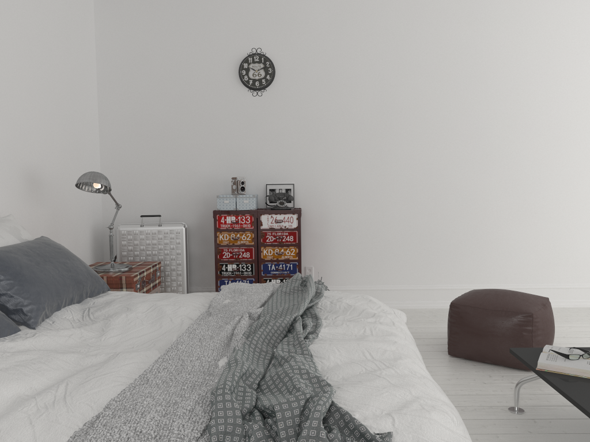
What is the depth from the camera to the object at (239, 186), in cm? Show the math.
Opposite edges: (238, 177), (238, 194)
Real span across the view ≈ 15.5 cm
Span in pixels = 194 - 177 = 17 px
Focal length ≈ 510 px
Distance from the camera = focal length · real span / span in pixels = 510 · 15.5 / 17 = 465.0 cm
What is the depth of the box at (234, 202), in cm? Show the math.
Opposite edges: (217, 202), (257, 202)
Real span across the view ≈ 35.4 cm
Span in pixels = 257 - 217 = 40 px
Distance from the camera = focal length · real span / span in pixels = 510 · 35.4 / 40 = 451.4 cm
